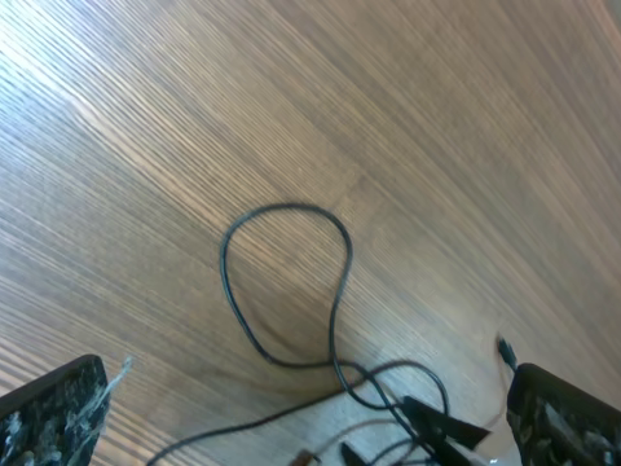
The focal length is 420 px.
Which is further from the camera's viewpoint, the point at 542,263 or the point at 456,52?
the point at 542,263

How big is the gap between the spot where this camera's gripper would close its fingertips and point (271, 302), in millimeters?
200

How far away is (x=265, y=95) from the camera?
27.9 centimetres

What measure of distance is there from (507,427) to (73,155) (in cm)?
42.2

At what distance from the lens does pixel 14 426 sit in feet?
0.22

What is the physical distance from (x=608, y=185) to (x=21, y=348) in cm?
50.4

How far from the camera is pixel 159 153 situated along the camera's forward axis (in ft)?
0.85

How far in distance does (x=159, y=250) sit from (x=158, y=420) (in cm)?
11.2

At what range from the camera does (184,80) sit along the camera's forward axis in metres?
0.26

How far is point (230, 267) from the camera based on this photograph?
0.920ft

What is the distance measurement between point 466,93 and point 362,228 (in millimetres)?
141

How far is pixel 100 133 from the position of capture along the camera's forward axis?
245mm

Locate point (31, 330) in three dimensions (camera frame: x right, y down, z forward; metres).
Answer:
(-0.161, 0.057, 0.242)

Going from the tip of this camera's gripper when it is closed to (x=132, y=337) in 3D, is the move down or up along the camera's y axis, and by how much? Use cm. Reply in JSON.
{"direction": "down", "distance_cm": 3.1}

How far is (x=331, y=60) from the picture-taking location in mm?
293

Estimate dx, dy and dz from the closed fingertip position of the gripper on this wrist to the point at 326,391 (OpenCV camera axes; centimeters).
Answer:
(1.2, 8.6, 22.1)

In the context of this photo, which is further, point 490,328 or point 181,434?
point 490,328

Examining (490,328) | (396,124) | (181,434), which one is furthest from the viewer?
(490,328)

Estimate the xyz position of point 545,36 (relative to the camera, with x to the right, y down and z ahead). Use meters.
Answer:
(0.205, -0.171, 0.361)

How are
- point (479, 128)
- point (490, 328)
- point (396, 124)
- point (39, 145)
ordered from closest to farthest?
1. point (39, 145)
2. point (396, 124)
3. point (479, 128)
4. point (490, 328)

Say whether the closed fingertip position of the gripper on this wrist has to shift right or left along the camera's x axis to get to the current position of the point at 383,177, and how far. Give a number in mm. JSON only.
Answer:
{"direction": "right", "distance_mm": 55}

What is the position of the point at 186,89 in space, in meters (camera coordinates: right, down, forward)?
(-0.077, -0.089, 0.260)

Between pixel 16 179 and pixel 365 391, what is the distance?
0.28m

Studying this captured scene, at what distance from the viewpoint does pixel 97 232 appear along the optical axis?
0.25 metres

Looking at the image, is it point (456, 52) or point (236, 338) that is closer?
point (236, 338)

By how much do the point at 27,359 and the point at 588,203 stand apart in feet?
1.55

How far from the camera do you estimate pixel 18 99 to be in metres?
0.23
